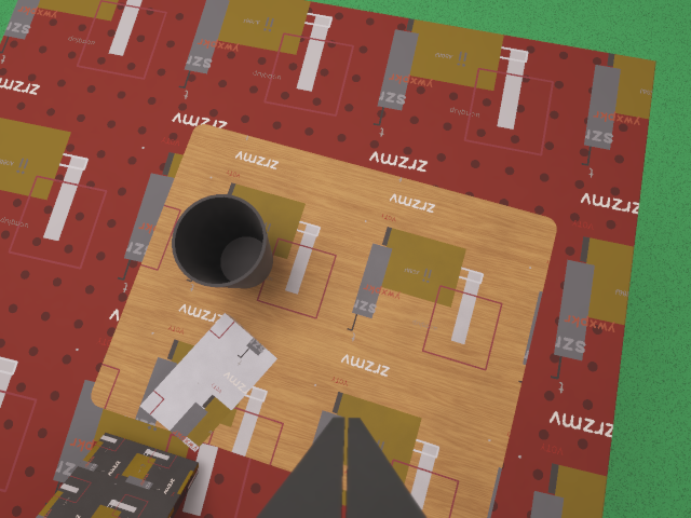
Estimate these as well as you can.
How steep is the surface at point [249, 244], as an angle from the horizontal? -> Roughly 1°.
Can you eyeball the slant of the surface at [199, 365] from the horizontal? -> Roughly 15°.
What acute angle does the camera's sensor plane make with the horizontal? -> Roughly 12°.
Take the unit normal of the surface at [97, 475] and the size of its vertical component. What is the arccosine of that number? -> Roughly 49°.
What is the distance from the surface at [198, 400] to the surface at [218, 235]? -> Roughly 176 mm.
